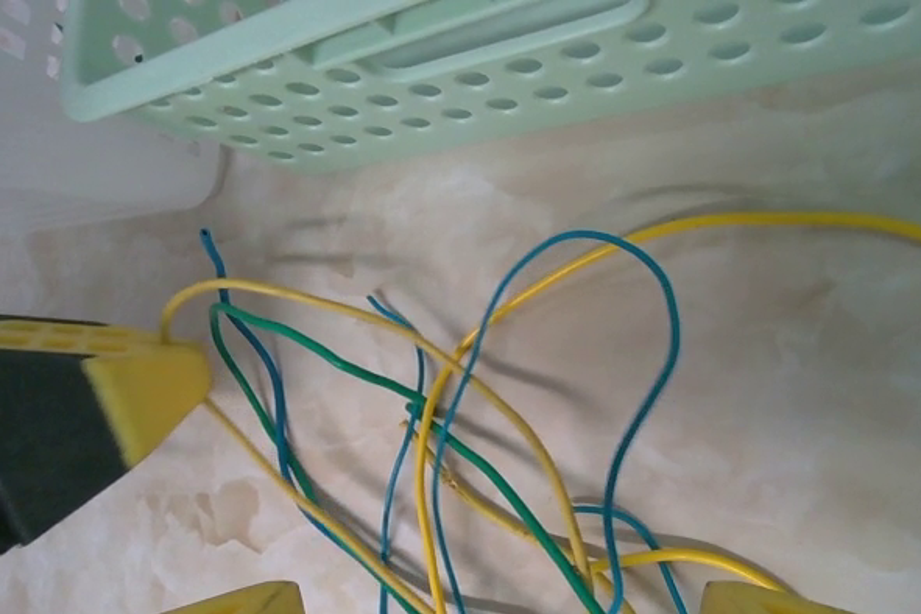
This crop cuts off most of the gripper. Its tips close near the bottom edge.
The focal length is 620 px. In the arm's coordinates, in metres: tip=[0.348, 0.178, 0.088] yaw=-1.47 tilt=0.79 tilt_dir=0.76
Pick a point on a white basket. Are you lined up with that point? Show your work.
White basket: at (67, 172)
Where the gripper would land, going straight down: (652, 554)
Error right in the picture ≈ -0.170 m
Error up in the picture ≈ 0.120 m
Picture right, in the arm's axes = (cos(yaw), sin(yaw)) = (cos(-1.47), sin(-1.47)) = (0.101, -0.995)
Picture up, in the arm's axes = (-sin(yaw), cos(yaw)) = (0.995, 0.101)
Move = error right × picture right + error up × picture up = -0.170 × (0.101, -0.995) + 0.120 × (0.995, 0.101) = (0.102, 0.181) m
New position = tip + move = (0.348, 0.178) + (0.102, 0.181) = (0.450, 0.359) m
Distance to move = √(0.102² + 0.181²) = 0.208 m
Lined up (within 0.02 m)? 0.208 ≥ 0.02, so no
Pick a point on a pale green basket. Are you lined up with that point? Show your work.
Pale green basket: at (317, 86)
Where the gripper would land, going straight down: (652, 554)
Error right in the picture ≈ -0.064 m
Error up in the picture ≈ 0.119 m
Picture right, in the arm's axes = (cos(yaw), sin(yaw)) = (cos(-1.47), sin(-1.47)) = (0.101, -0.995)
Picture up, in the arm's axes = (-sin(yaw), cos(yaw)) = (0.995, 0.101)
Move = error right × picture right + error up × picture up = -0.064 × (0.101, -0.995) + 0.119 × (0.995, 0.101) = (0.112, 0.076) m
New position = tip + move = (0.348, 0.178) + (0.112, 0.076) = (0.460, 0.254) m
Distance to move = √(0.112² + 0.076²) = 0.135 m
Lined up (within 0.02 m)? 0.135 ≥ 0.02, so no
